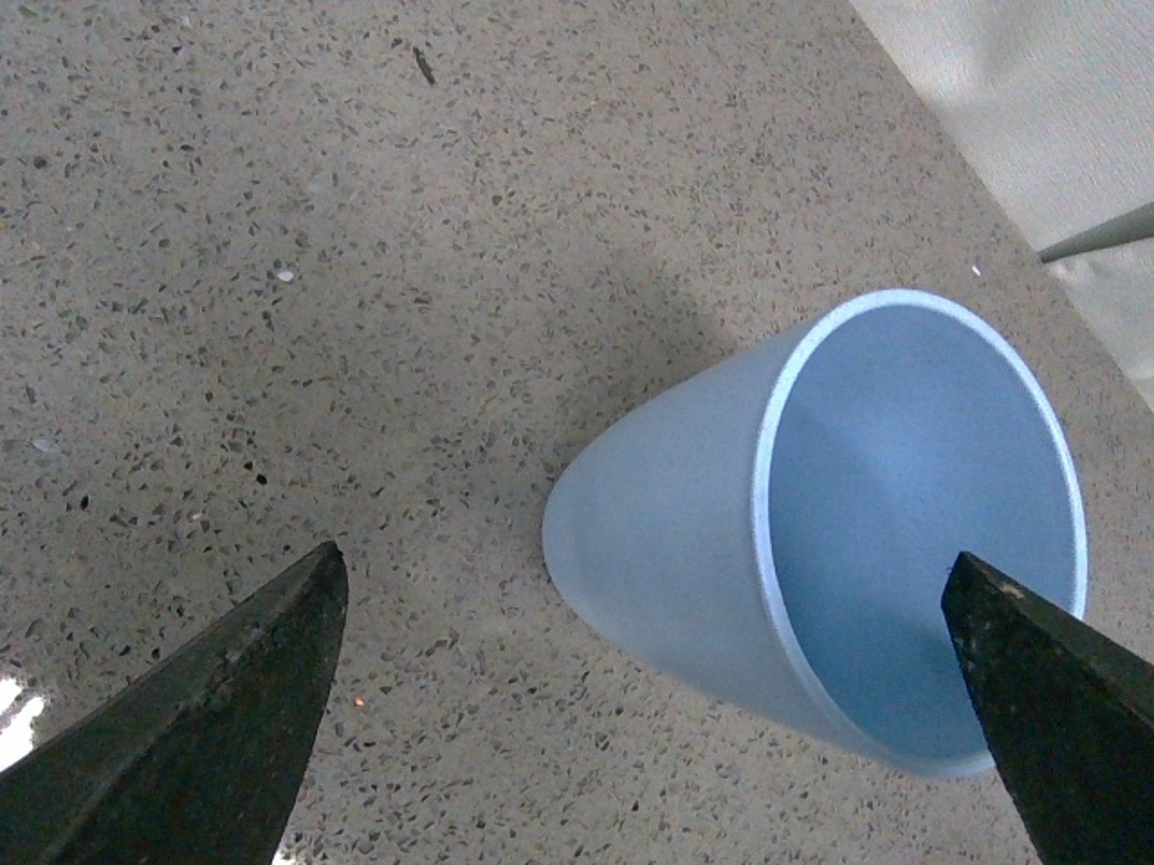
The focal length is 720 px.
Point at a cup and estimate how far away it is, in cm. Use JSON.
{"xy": [760, 532], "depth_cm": 9.5}
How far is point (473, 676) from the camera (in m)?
0.179
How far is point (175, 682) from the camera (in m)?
0.072
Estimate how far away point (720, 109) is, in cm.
25.1
